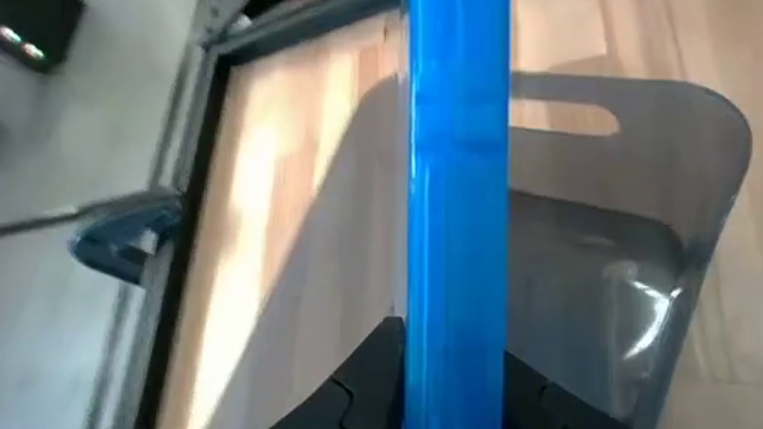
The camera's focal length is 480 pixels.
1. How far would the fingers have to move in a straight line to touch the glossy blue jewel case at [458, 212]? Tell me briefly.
Looks like 5.1 centimeters.
